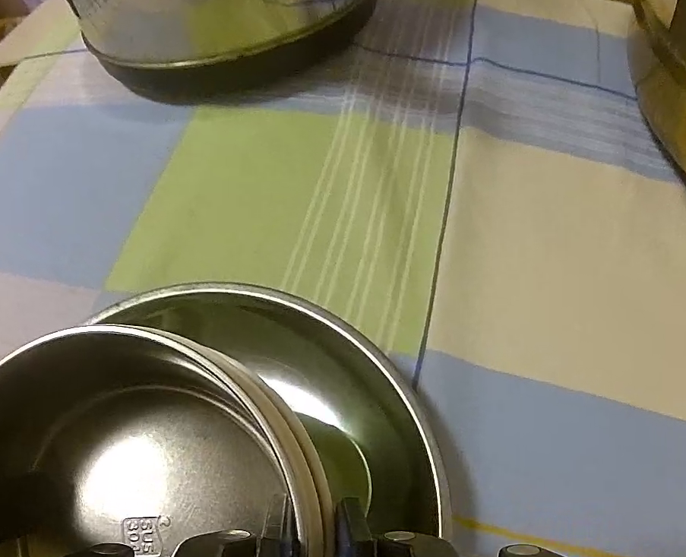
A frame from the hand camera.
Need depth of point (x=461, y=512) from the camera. 21.7 centimetres
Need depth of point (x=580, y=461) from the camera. 22.2 centimetres
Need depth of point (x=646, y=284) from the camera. 26.4 centimetres
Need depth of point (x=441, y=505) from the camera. 19.3 centimetres
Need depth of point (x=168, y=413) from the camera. 15.6 centimetres
